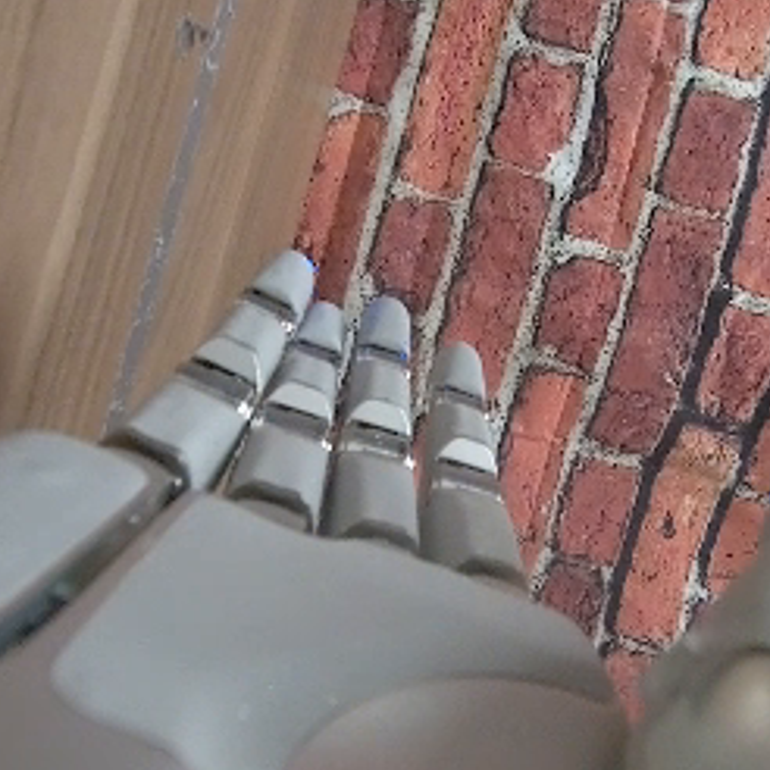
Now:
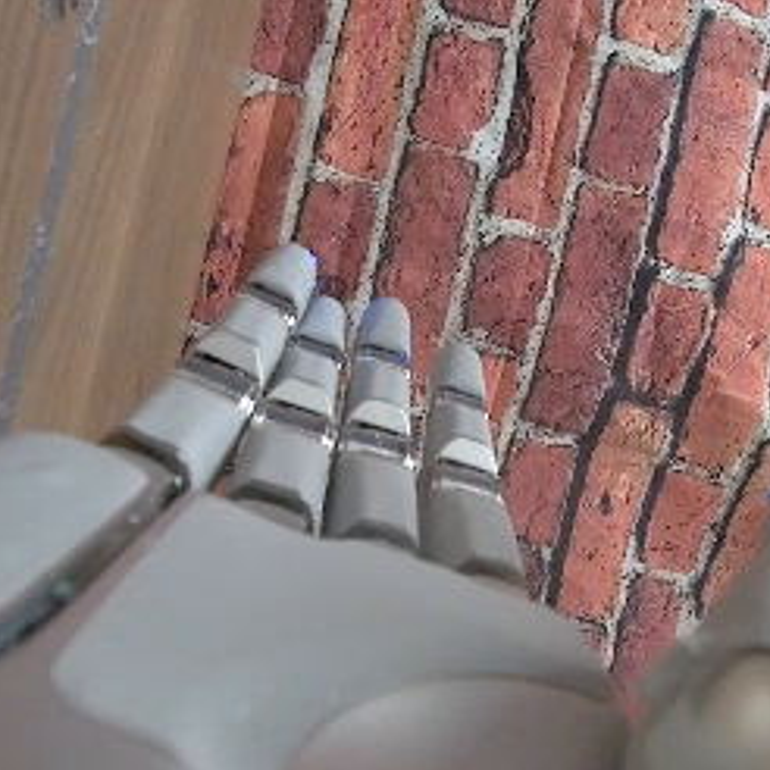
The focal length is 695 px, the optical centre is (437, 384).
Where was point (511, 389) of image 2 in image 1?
[578, 408]
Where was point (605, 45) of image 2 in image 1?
[685, 70]
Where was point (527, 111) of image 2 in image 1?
[604, 134]
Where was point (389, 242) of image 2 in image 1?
[463, 259]
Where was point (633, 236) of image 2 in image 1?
[707, 260]
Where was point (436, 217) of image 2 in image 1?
[511, 235]
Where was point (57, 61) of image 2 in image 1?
[185, 87]
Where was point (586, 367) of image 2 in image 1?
[655, 389]
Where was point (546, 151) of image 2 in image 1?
[621, 174]
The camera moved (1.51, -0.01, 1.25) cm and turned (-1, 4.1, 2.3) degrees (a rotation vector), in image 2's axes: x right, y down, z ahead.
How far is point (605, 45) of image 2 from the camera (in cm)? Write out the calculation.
Same point in image 1: (685, 70)
Lens distortion: small, but non-square pixels can throw off triangulation
Estimated depth: about 54.4 cm
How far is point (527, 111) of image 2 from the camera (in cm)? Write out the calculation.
Same point in image 1: (604, 134)
Lens distortion: small, but non-square pixels can throw off triangulation
Estimated depth: about 54.2 cm
